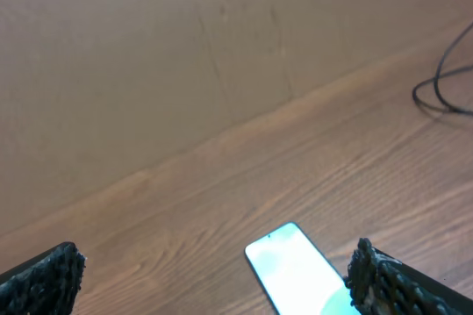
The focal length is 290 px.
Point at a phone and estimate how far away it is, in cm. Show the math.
Location: (302, 282)
Opposite edges: (270, 299), (330, 264)
Size in pixels = √((330 - 270)² + (299 - 264)²) = 69 px
Real size ≈ 7.4 cm
Distance = focal length × real size / size in pixels = 290 × 7.4 / 69 = 31.1 cm
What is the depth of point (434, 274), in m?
0.270
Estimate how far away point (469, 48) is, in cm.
57.1
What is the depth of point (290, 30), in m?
0.585
